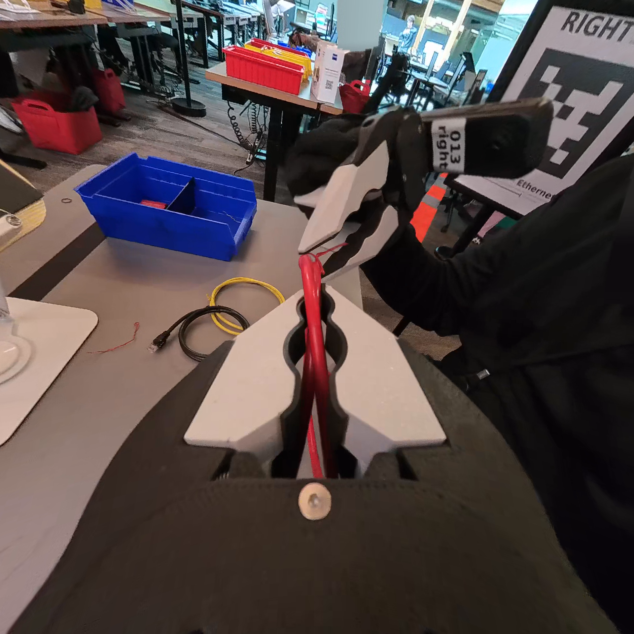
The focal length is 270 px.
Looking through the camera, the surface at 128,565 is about 42 mm away.
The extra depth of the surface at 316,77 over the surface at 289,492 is 1475 mm.
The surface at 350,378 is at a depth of 80 mm.
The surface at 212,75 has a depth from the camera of 1407 mm.
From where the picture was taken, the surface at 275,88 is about 1485 mm away.
